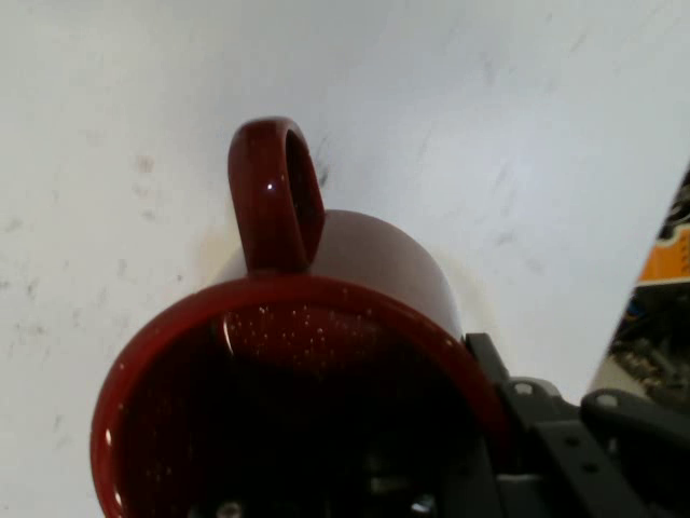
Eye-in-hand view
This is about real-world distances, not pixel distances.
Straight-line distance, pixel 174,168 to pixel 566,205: 7.9 inches.
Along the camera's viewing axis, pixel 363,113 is 13.1 inches out.
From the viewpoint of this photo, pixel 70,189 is 13.5 inches away.
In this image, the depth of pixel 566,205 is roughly 13.0 inches.
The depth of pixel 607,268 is 13.0 inches.
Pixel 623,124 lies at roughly 12.9 inches from the camera.
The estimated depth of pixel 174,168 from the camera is 13.4 inches.
